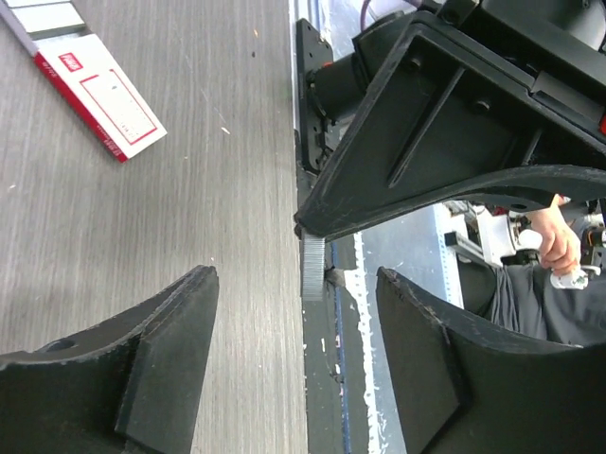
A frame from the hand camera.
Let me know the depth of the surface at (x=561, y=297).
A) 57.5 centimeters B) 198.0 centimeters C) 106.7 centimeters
C
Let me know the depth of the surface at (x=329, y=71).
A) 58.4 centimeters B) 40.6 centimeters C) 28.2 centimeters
B
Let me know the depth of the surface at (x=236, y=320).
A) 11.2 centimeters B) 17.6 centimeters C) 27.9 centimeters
C
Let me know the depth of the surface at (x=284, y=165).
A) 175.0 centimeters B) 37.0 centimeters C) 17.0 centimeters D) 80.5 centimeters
B
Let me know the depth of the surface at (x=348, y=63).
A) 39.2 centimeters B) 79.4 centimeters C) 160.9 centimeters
A
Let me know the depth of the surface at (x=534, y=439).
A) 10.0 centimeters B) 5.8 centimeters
B
